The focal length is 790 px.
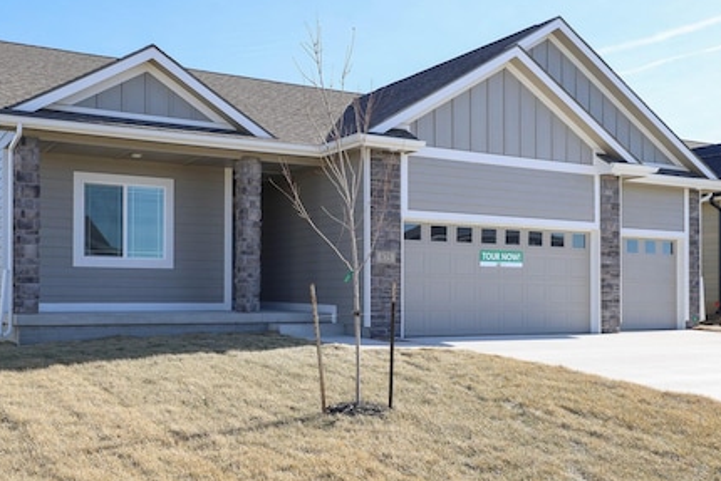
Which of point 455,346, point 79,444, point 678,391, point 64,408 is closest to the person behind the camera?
point 79,444

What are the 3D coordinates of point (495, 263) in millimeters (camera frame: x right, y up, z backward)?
(2588, -458, -15380)

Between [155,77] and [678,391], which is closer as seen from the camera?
[678,391]

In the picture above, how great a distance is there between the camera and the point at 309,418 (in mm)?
7096

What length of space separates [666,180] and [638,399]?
10.9 metres

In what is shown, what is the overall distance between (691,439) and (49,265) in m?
10.3

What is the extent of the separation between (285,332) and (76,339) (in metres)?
3.41

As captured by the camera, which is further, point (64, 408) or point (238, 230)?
point (238, 230)

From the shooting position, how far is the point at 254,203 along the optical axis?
13.8m

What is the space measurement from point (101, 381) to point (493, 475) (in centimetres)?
454

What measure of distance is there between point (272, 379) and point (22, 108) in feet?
21.0

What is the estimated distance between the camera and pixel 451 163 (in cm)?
1483

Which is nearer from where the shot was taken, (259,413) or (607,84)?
(259,413)

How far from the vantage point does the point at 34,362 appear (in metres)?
9.28

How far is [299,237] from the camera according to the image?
16.0 m

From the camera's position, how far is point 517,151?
51.4ft

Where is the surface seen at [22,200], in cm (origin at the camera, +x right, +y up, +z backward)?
(-514, 61, -1179)

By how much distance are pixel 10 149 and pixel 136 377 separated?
5.41m

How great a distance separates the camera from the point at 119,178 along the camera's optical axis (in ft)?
45.6

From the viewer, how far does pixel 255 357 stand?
9.87 meters

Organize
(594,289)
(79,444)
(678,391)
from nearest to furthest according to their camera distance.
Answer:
1. (79,444)
2. (678,391)
3. (594,289)

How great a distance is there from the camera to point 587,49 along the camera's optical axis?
17.7m

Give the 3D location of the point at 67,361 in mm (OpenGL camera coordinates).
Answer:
(-3582, -1476, -9448)
